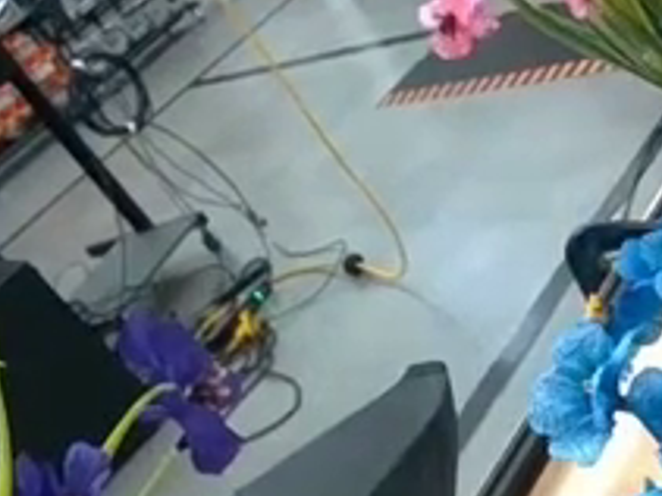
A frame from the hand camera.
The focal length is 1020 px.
Prompt: How much larger is the depth of the surface at (54, 302) than that of the surface at (597, 346) (m)? Tell me briefly.
Response: Just about 2.51 m.

Prompt: The surface at (174, 124) is how far from the camera (m)? Tell me briefly.
Response: I'd say 5.20 m.

Prompt: Which is farther away in this picture, the surface at (29, 312) or the surface at (459, 397)? Tell me briefly.
Response: The surface at (29, 312).

